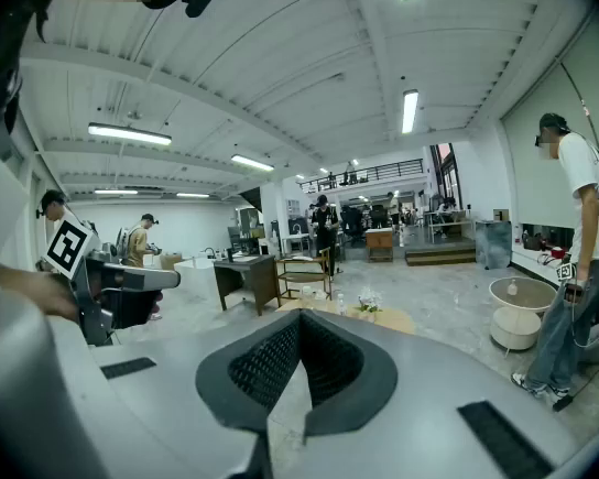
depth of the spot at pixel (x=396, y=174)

~5.01 meters.

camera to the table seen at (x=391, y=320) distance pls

~0.92 meters.

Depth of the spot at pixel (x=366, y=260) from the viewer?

~4.01 meters.

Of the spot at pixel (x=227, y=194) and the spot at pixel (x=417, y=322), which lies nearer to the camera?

The spot at pixel (x=417, y=322).

